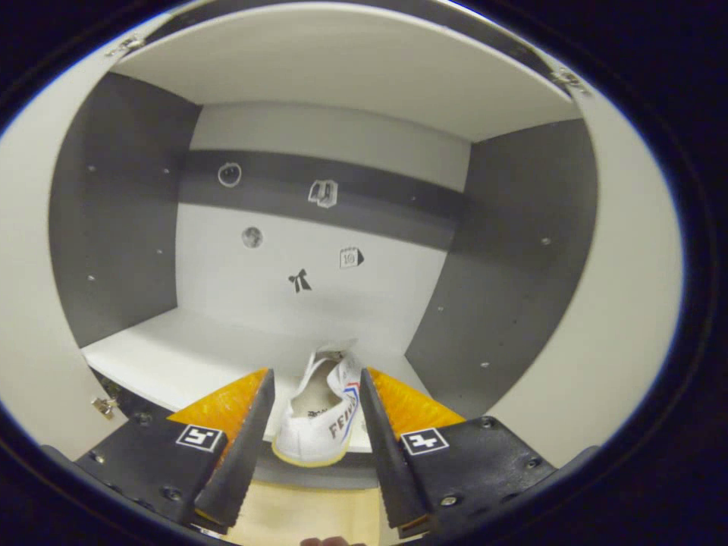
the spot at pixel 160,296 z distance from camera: 33.6 cm
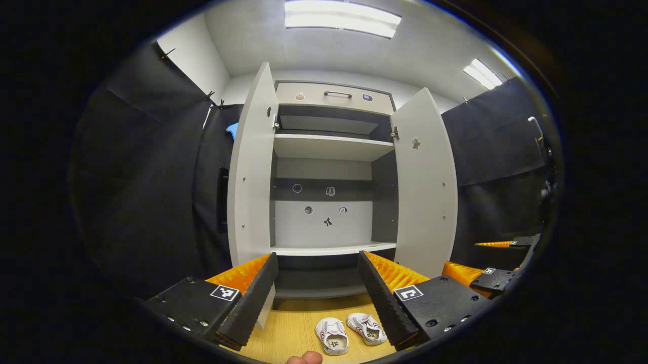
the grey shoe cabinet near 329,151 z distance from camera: 67.7 cm
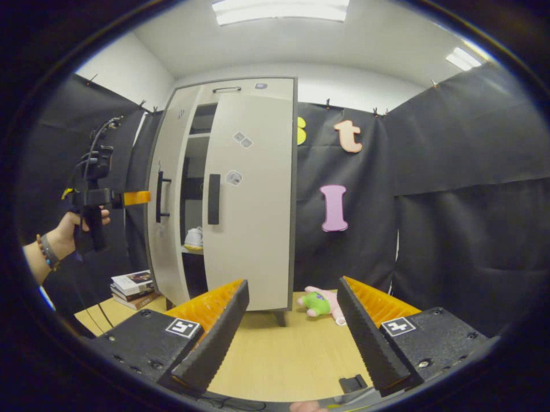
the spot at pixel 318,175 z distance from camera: 113.3 cm
